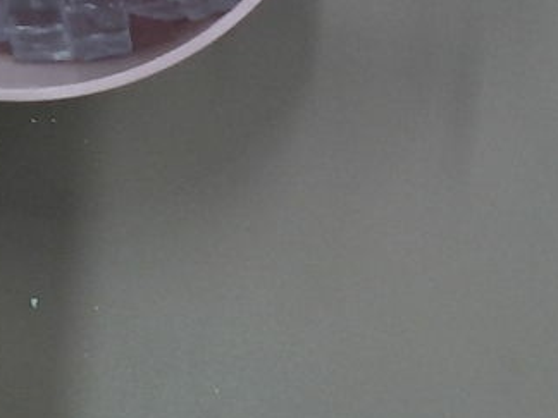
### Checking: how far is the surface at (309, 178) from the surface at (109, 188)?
The distance separating the surface at (309, 178) and the surface at (109, 188) is roughly 83 mm.

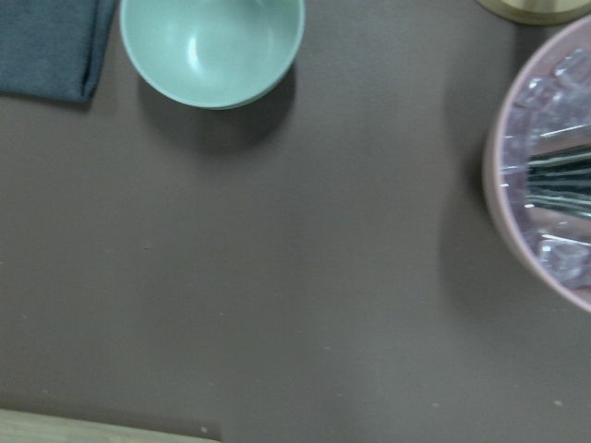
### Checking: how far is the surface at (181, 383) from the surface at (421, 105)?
The distance separating the surface at (181, 383) and the surface at (421, 105) is roughly 306 mm.

